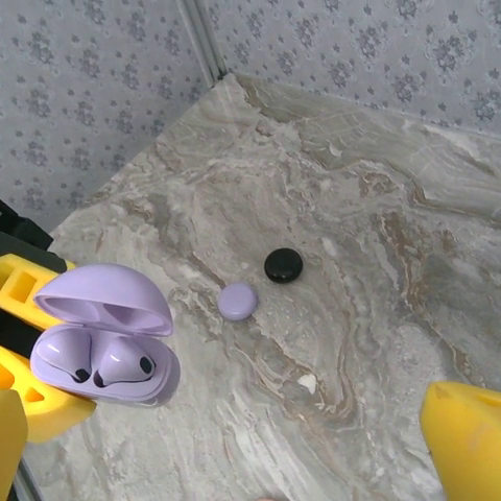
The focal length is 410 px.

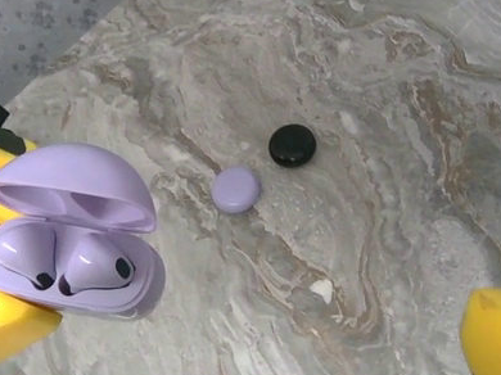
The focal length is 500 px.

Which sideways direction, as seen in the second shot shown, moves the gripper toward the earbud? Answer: left
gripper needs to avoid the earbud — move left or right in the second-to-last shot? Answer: right
